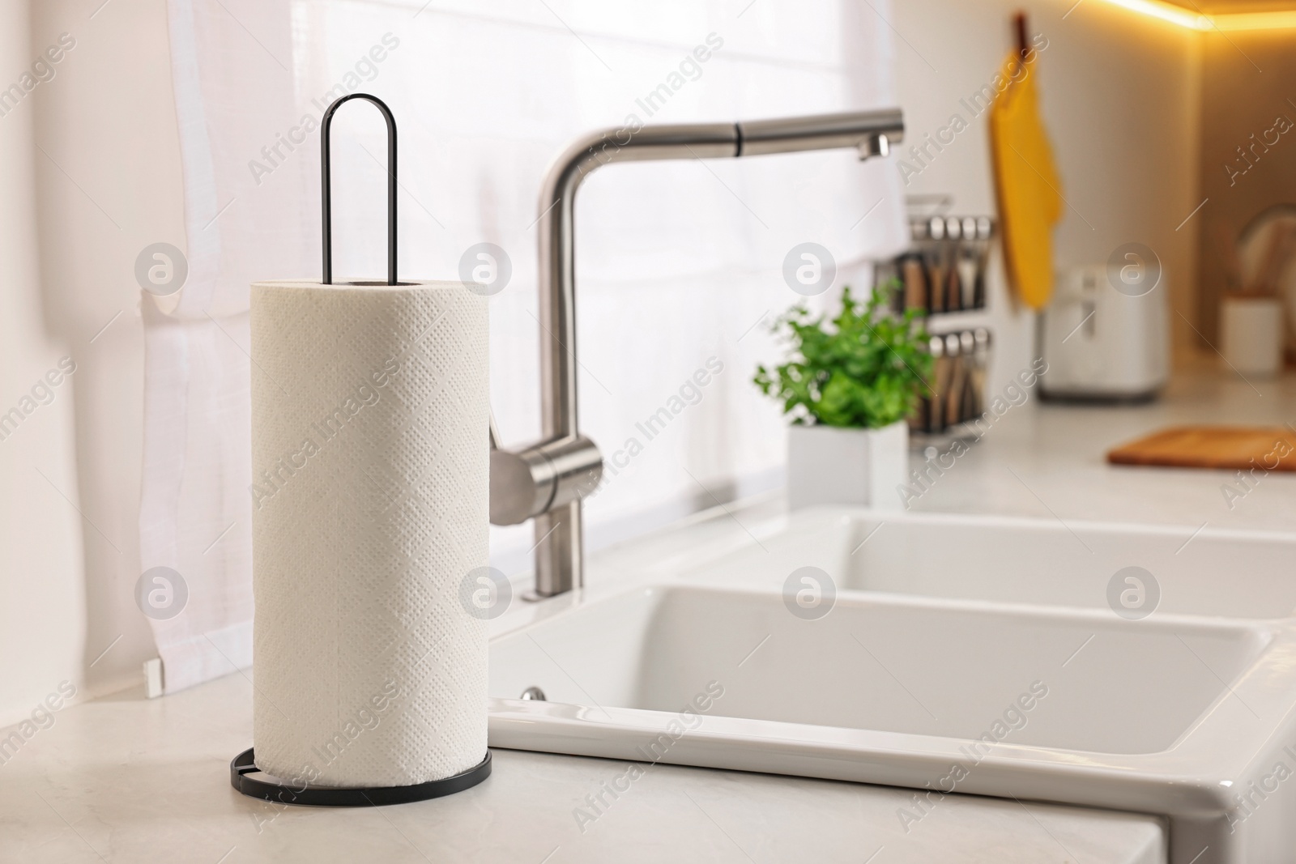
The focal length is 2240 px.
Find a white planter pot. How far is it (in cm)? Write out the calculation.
Position in the image: (846, 466)
Edges: (788, 468), (907, 462)
Apparent size = √((907 − 788)² + (468 − 462)²) = 119 px
Real size ≈ 9.0 cm
Distance from the camera = focal length × real size / apparent size = 2240 × 9.0 / 119 = 169.4 cm
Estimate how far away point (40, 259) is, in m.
1.143
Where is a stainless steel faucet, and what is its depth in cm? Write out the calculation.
Position in the image: (564, 443)
Edges: (498, 521), (731, 125)
Apparent size = √((731 − 498)² + (521 − 125)²) = 459 px
Real size ≈ 26.9 cm
Distance from the camera = focal length × real size / apparent size = 2240 × 26.9 / 459 = 131.3 cm
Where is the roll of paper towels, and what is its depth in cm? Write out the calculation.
Position in the image: (367, 530)
Edges: (363, 786), (371, 285)
Apparent size = √((371 − 363)² + (786 − 285)²) = 501 px
Real size ≈ 21.4 cm
Distance from the camera = focal length × real size / apparent size = 2240 × 21.4 / 501 = 95.7 cm
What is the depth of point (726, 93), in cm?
184.1
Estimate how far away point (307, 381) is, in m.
0.945
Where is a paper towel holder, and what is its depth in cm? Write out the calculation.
Position in the image: (245, 757)
Edges: (343, 803), (364, 93)
Apparent size = √((364 − 343)² + (803 − 93)²) = 710 px
Real size ≈ 31.1 cm
Distance from the camera = focal length × real size / apparent size = 2240 × 31.1 / 710 = 98.1 cm
